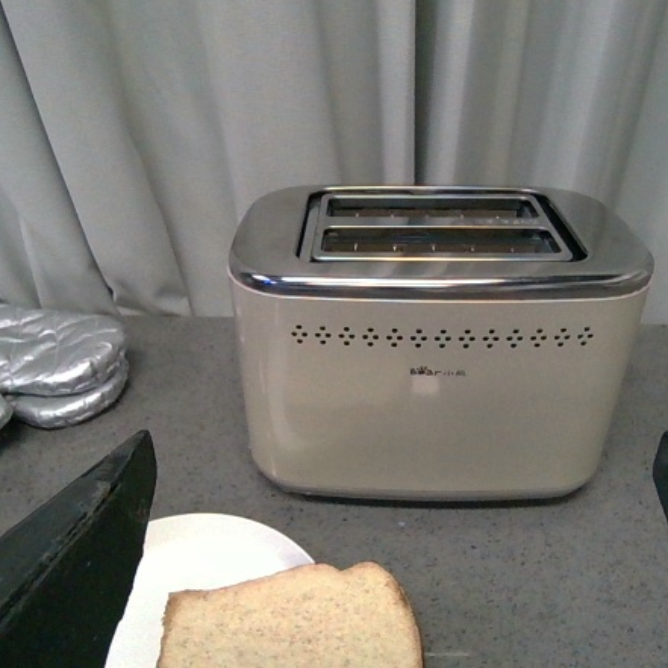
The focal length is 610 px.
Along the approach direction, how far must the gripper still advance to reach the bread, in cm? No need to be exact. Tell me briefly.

12 cm from the fingertips.

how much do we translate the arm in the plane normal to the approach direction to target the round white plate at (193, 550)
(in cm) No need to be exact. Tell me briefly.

Translate 10 cm left and 25 cm down.

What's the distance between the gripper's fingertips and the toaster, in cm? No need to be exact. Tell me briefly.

23 cm.

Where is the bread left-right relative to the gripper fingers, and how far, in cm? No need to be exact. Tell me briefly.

2 cm left.

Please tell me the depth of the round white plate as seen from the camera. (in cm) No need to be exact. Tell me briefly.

It's roughly 38 cm from the lens.

